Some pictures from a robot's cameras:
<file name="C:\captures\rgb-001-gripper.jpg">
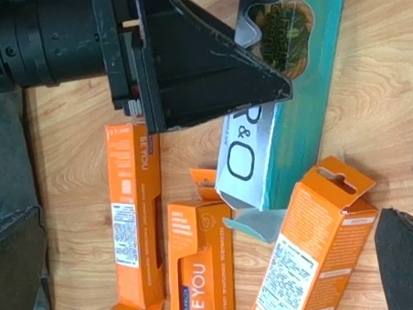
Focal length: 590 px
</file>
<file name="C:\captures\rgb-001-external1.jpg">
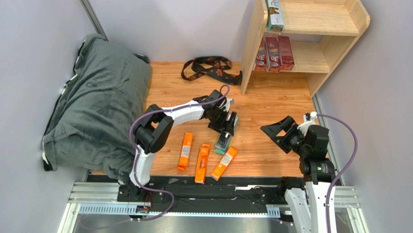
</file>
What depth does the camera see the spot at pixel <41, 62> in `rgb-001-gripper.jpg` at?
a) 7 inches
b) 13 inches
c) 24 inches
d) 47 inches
b
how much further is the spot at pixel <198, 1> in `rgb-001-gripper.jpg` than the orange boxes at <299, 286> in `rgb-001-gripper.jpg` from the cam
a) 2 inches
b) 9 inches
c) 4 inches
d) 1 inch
c
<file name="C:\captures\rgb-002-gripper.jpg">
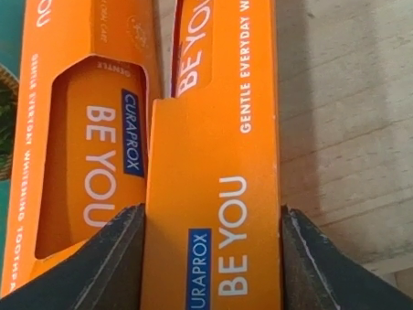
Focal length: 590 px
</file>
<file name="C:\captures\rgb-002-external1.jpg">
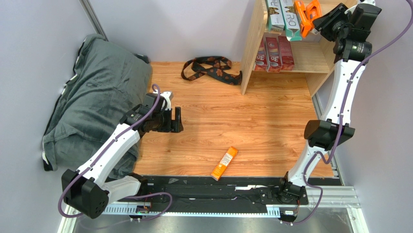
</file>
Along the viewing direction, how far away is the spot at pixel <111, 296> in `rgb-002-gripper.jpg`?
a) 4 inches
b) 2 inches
a
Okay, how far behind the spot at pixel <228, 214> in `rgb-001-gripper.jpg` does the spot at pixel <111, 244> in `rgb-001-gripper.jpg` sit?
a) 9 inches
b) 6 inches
b
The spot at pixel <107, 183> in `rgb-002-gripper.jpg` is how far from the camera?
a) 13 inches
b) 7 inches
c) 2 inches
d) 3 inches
b
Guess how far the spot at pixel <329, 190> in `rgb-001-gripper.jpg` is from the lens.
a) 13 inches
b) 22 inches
a
